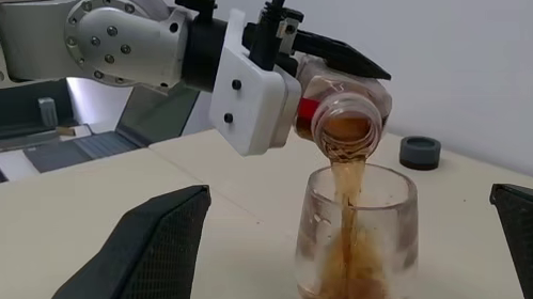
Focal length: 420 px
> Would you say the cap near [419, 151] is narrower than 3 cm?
no
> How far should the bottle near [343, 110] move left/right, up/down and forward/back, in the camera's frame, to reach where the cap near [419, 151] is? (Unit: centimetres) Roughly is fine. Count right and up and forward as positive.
(16, -1, 43)
